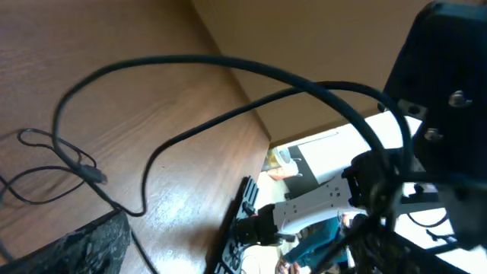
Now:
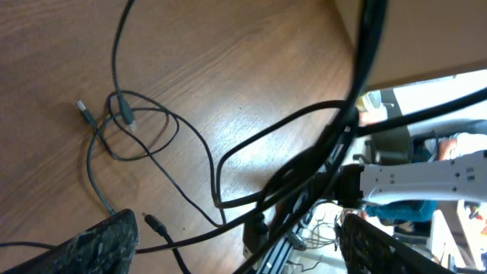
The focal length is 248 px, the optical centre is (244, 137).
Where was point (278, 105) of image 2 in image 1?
[198, 163]
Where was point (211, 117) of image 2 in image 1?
[136, 177]
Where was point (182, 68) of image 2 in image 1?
[106, 134]
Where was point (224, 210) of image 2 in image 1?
[154, 267]
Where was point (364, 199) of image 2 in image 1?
[278, 232]
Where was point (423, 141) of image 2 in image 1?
hidden
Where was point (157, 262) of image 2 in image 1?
out of view
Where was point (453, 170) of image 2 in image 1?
[328, 191]
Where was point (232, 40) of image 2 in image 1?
[152, 110]
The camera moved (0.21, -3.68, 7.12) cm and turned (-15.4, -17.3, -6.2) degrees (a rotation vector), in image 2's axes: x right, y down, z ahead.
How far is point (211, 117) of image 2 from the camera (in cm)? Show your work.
In image 1: (136, 177)
Lens distortion: small
With the camera's turn undone = (136, 177) rotated by (15.4, 17.3, 6.2) degrees = (217, 102)
Shift in y = 102 − 117 = -15 px
Pixels from centre = 102 − 137 = -35 px
Depth = (focal length × move down − pixels from centre × move ahead) / shift = (248 × (-3.68) − (-35) × 7.12) / (-15) = (-912.64 − (-249.2)) / (-15) = -663.44 / (-15) = 44.2 cm
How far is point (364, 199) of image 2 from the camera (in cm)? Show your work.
In image 1: (278, 232)
Lens distortion: small
With the camera's turn undone = (278, 232) rotated by (15.4, 17.3, 6.2) degrees = (348, 173)
Shift in y = 173 − 199 = -26 px
Pixels from centre = 173 − 137 = 36 px
Depth = (focal length × move down − pixels from centre × move ahead) / shift = (248 × (-3.68) − 36 × 7.12) / (-26) = (-912.64 − 256.32) / (-26) = -1168.96 / (-26) = 45.0 cm
